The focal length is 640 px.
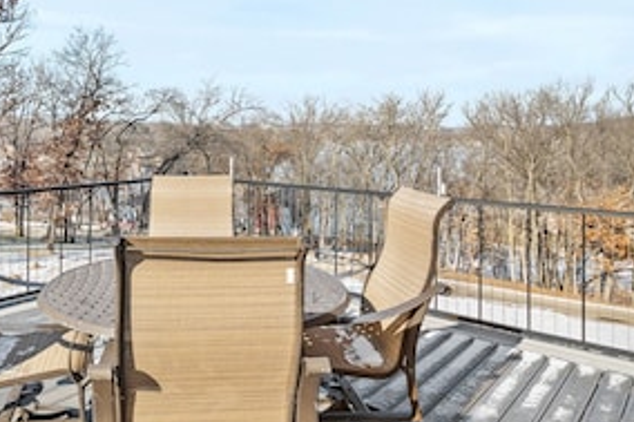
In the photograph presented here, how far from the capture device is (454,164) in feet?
56.0

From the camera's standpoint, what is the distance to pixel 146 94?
17.9 metres

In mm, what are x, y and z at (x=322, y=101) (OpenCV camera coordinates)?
(93, -2986, 17301)

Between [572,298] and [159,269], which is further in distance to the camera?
[572,298]

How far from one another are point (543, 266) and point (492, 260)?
2117mm

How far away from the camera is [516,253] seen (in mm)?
16118

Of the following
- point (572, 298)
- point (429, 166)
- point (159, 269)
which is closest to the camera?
point (159, 269)

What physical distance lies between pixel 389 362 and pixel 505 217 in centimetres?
1376

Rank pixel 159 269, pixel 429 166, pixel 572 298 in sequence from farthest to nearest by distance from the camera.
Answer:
pixel 429 166
pixel 572 298
pixel 159 269

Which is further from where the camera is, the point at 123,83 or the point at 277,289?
the point at 123,83

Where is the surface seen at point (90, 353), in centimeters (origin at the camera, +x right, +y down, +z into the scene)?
(-88, 54, 248)

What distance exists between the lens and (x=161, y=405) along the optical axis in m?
1.77

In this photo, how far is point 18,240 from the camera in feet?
49.4

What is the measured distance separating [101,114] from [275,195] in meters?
8.84

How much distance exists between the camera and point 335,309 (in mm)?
2596

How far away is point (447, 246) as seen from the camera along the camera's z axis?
597 inches

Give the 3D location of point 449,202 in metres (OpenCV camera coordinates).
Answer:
(0.52, -0.06, 2.81)

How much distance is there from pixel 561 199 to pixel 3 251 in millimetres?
12624

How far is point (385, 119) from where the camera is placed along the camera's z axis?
16.8 m

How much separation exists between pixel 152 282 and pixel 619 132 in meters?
16.1

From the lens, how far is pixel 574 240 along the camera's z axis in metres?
15.4

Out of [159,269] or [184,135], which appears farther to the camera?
[184,135]

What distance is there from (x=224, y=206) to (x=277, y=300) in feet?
8.02
